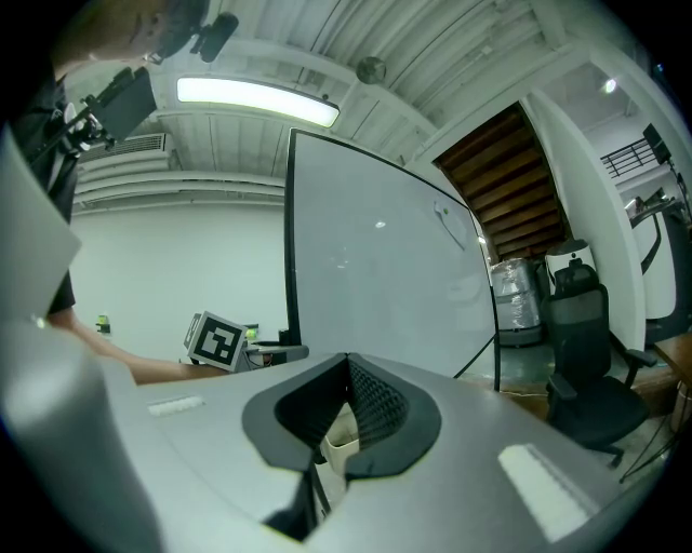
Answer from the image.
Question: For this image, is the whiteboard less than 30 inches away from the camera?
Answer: Yes.

